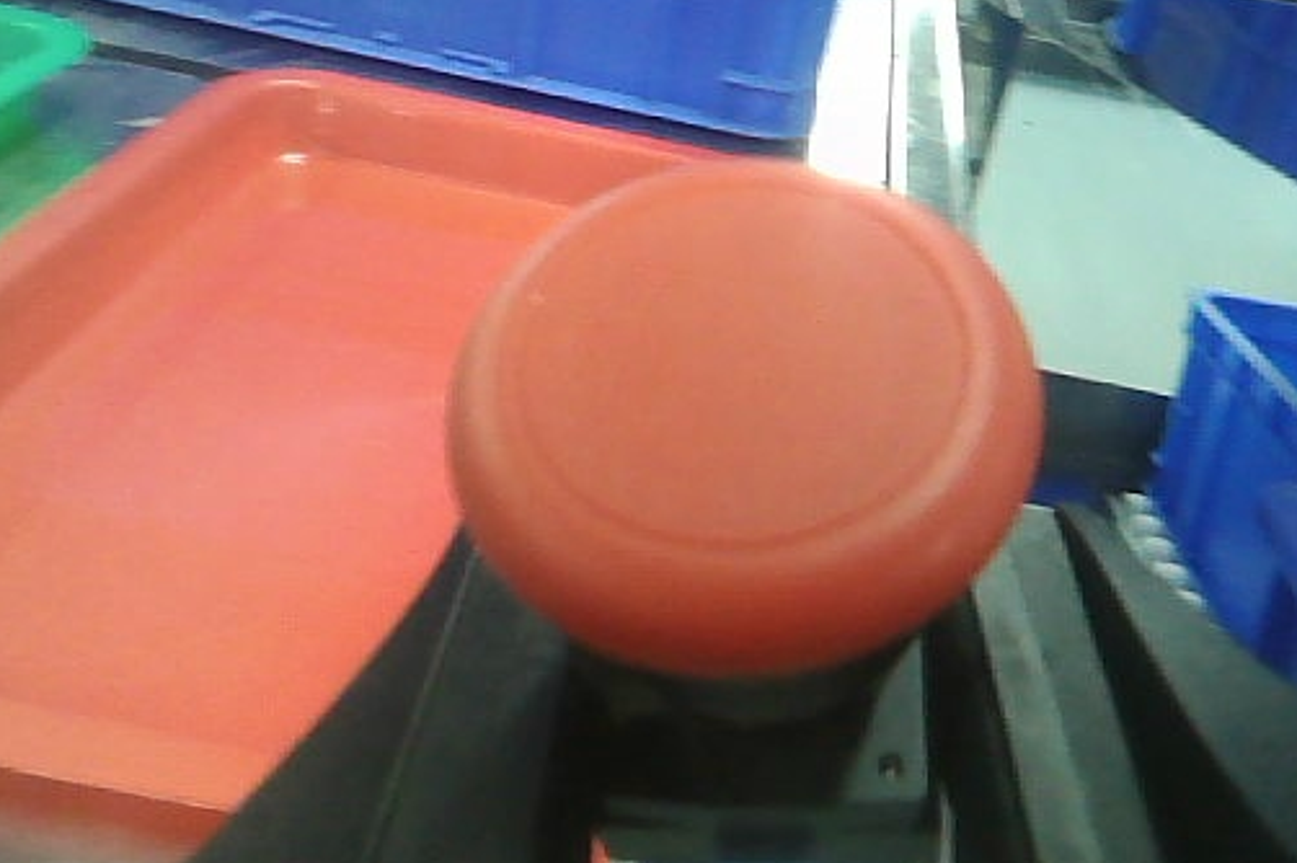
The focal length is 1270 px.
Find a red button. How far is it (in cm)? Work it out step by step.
Position in the image: (742, 419)
Edges: (450, 419), (1039, 419)
Span in the image = 1039 - 450 = 589 px
Actual span ~ 3.7 cm
Depth = focal length * actual span / span in the image = 1270 * 3.7 / 589 = 8.0 cm
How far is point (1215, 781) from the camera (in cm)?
7.6
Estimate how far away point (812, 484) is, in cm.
7.6
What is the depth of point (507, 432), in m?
0.078
